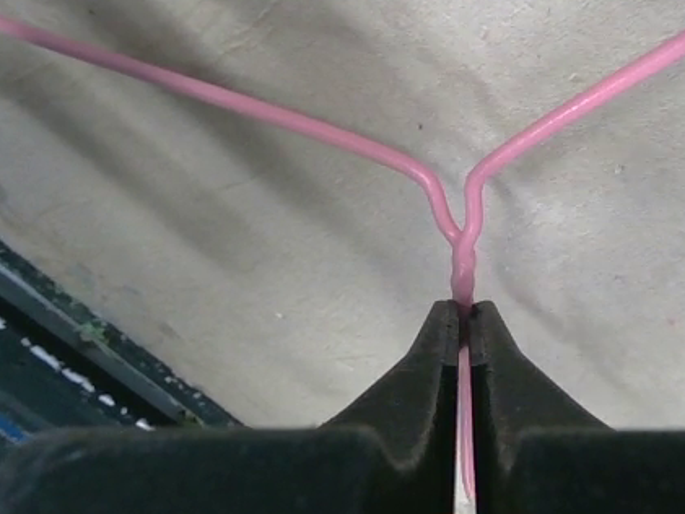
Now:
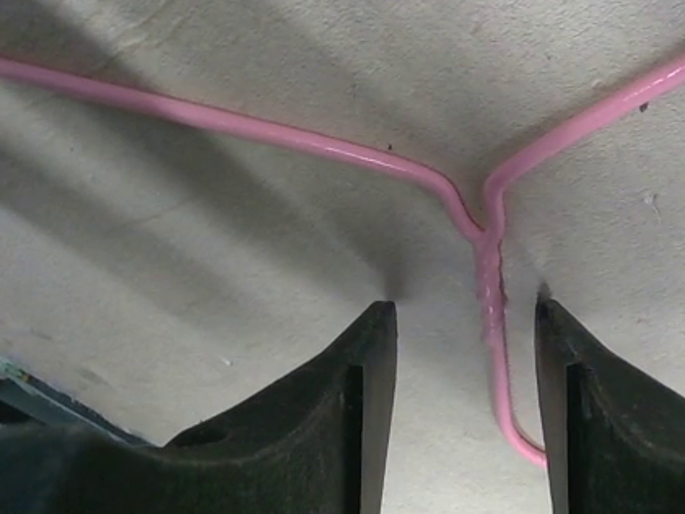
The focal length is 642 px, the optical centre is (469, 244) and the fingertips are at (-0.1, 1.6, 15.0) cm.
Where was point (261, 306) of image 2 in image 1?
[311, 264]
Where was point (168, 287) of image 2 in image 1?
[236, 248]
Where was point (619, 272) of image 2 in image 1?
[598, 232]
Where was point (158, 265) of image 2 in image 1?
[230, 230]
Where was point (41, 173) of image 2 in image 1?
[154, 148]
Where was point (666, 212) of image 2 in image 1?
[631, 181]
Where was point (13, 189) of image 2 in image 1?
[130, 162]
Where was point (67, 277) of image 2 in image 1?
[159, 238]
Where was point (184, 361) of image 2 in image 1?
[245, 316]
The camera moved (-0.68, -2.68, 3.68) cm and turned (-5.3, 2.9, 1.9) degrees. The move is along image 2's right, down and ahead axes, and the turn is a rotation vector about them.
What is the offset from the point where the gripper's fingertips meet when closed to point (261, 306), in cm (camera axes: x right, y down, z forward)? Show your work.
Same point in image 1: (311, 264)
Lens distortion: small
Without the rotation = (311, 264) rotated by (5.3, -2.9, -1.9) degrees = (276, 210)
Disparity in y = 210 − 306 = -96 px
Pixels from centre = 210 − 244 = -34 px
Depth = (focal length × move down − pixels from centre × move ahead) ÷ disparity = (642 × (-2.68) − (-34) × 3.68) ÷ (-96) = (-1720.56 − (-125.12)) ÷ (-96) = -1595.44 ÷ (-96) = 16.6 cm
Right of the camera = (x − centre x) × depth ÷ focal length = (261 − 469) × 16.6 ÷ 642 = -5.4 cm
Down from the camera = (y − centre y) × depth ÷ focal length = (306 − 244) × 16.6 ÷ 642 = 1.6 cm
From the fingertips = (right, down, depth) − fingertips = (-5.4, 1.6, 16.6) − (-0.1, 1.6, 15.0) = (-5.3, 0.0, 1.6) cm
Between the fingers? no
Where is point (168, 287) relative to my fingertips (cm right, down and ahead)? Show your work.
Same point in image 1: (236, 248)
Lens distortion: small
Without the rotation = (236, 248) rotated by (5.3, -2.9, -1.9) degrees = (197, 196)
Disparity in y = 196 − 287 = -91 px
Pixels from centre = 196 − 244 = -48 px
Depth = (focal length × move down − pixels from centre × move ahead) ÷ disparity = (642 × (-2.68) − (-48) × 3.68) ÷ (-91) = (-1720.56 − (-176.64)) ÷ (-91) = -1543.92 ÷ (-91) = 17.0 cm
Right of the camera = (x − centre x) × depth ÷ focal length = (168 − 469) × 17.0 ÷ 642 = -8.0 cm
Down from the camera = (y − centre y) × depth ÷ focal length = (287 − 244) × 17.0 ÷ 642 = 1.1 cm
From the fingertips = (right, down, depth) − fingertips = (-8.0, 1.1, 17.0) − (-0.1, 1.6, 15.0) = (-7.9, -0.5, 2.0) cm
Between the fingers? no
